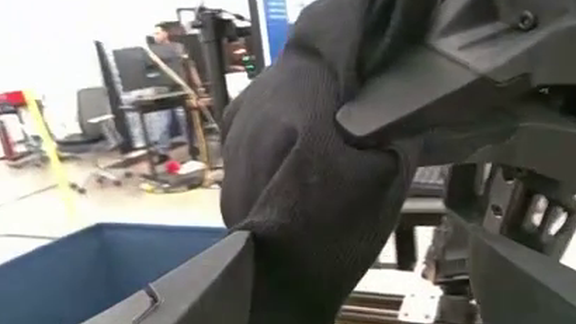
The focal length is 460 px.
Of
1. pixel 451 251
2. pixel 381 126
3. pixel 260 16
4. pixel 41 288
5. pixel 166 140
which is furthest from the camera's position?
pixel 166 140

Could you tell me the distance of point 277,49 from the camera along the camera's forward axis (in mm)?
1030

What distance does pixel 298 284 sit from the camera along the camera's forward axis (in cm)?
12.0

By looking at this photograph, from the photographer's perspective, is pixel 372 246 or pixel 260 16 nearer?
pixel 372 246

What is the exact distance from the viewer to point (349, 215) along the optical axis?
0.379ft

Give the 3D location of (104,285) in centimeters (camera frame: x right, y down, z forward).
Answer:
(-21.2, 14.4, 53.9)

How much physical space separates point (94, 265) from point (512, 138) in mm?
510

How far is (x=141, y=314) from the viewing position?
67mm

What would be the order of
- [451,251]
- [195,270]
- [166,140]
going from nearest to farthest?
[195,270], [451,251], [166,140]

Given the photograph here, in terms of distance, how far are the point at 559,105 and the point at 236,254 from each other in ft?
0.361

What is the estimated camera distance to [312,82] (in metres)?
0.127

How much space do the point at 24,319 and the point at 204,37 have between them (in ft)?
2.837

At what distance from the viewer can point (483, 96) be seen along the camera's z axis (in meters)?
0.115

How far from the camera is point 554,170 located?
0.137 meters

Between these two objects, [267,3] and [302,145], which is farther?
[267,3]

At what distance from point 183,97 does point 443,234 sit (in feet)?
15.903

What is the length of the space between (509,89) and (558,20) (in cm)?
2.6

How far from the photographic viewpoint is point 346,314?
729mm

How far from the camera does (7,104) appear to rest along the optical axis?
5356 millimetres

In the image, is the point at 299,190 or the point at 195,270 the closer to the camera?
the point at 195,270

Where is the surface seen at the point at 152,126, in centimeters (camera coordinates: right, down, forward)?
(-150.9, -39.1, 520.3)

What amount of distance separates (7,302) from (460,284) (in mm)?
562

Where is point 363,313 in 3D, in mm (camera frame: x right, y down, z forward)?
(122, 244, 723)
